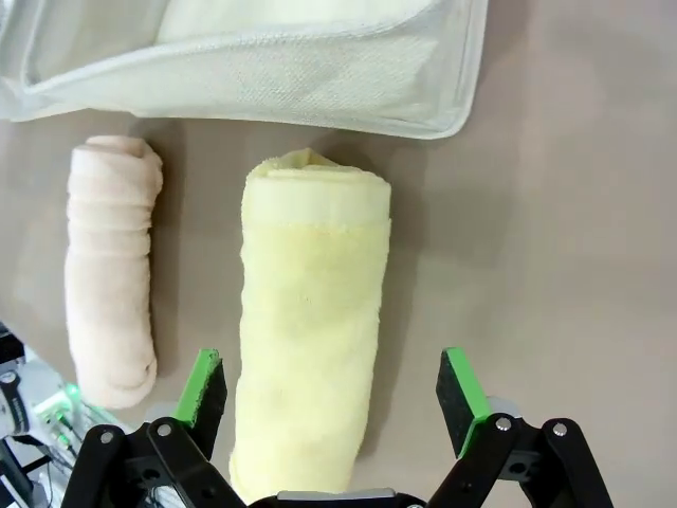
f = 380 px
[INFO] relative depth the spot at 16,311 wrt the spot at 178,339: 12.6 cm
[INFO] the spot at 407,82 depth value: 12.5 cm
[INFO] the yellow towel at 311,328 farther than the spot at 511,442 by: 9.6 cm
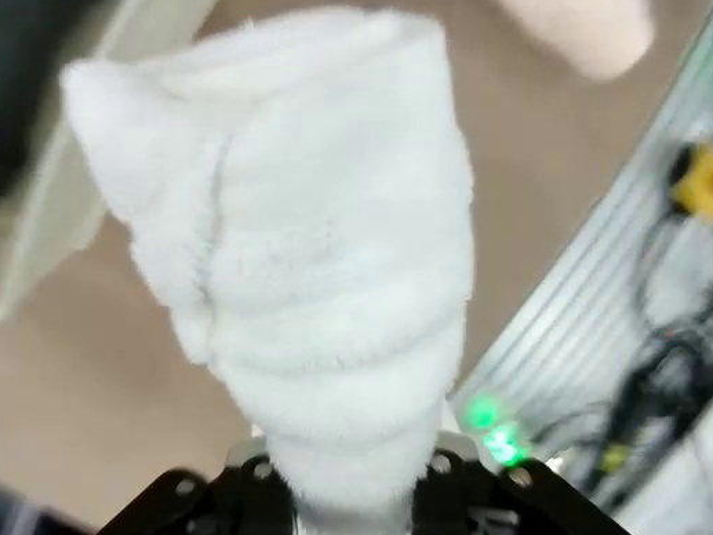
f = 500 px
[INFO] relative depth the spot at 596,495 wrt the basket at 36,241: 52.6 cm
[INFO] the white towel at 320,236 depth value: 7.6 cm
